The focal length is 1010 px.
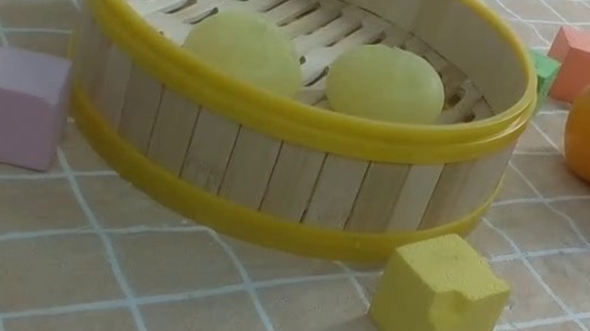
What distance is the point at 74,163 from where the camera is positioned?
1.401 feet

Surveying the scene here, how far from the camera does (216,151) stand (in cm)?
40.3

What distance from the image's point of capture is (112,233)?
396mm

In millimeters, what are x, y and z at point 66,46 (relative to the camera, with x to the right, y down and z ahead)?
(-114, -60, 503)

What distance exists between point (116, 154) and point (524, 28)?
0.396 metres

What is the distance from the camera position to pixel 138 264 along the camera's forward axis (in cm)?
38.6

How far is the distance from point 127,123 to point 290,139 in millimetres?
74

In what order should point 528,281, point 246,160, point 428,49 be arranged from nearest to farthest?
point 246,160 → point 528,281 → point 428,49

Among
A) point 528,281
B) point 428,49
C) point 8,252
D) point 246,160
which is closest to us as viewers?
point 8,252

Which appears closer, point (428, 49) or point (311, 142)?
point (311, 142)

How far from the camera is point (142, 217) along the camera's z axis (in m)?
0.410

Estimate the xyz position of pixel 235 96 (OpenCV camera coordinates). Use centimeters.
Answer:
(-2.3, -2.7, 38.9)

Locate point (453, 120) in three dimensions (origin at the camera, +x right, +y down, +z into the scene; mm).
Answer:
(78, -22, 492)

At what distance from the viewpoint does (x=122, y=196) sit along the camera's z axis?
1.370 ft

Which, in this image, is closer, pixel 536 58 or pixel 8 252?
pixel 8 252

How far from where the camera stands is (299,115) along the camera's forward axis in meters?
0.389

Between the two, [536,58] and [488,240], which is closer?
[488,240]

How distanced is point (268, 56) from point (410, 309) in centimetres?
12.7

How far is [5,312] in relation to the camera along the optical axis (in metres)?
0.346

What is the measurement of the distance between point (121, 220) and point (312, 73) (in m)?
0.142

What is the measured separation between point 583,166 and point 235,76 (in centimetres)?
21.7

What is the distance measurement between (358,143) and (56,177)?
12.6 cm

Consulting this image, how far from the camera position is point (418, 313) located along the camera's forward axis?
1.237 ft
